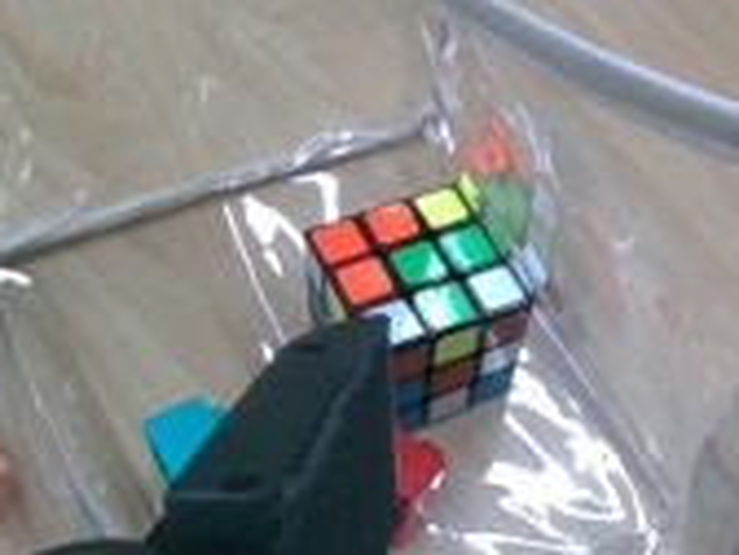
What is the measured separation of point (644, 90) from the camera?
160 mm

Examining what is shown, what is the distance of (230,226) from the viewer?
0.393 metres

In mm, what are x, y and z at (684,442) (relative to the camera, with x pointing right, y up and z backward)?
(115, -61, -335)

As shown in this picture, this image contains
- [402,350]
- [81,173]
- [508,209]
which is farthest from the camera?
[81,173]

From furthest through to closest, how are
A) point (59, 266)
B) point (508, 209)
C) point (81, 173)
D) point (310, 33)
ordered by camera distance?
point (310, 33) > point (81, 173) > point (59, 266) > point (508, 209)

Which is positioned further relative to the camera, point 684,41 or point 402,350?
point 684,41

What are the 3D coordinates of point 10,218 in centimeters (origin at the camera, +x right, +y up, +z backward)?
(-13.0, 2.2, -39.5)

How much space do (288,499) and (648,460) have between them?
0.286m

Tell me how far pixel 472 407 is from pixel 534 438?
0.97 inches

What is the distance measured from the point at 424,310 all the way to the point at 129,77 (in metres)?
0.210

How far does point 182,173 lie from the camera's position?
1.347ft

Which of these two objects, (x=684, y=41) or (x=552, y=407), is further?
(x=684, y=41)

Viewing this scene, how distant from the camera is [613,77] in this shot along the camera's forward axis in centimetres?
16.3

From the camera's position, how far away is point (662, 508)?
0.319 meters

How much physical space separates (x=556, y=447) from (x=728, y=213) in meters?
0.146

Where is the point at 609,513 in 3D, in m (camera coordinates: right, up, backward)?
(0.082, -0.081, -0.318)

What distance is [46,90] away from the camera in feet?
1.437

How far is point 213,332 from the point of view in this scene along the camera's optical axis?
36.3cm

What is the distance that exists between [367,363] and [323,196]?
317 millimetres

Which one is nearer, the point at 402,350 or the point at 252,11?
the point at 402,350

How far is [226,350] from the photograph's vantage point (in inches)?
14.10

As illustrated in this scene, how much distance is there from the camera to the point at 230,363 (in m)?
0.355

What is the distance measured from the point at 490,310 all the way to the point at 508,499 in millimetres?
69
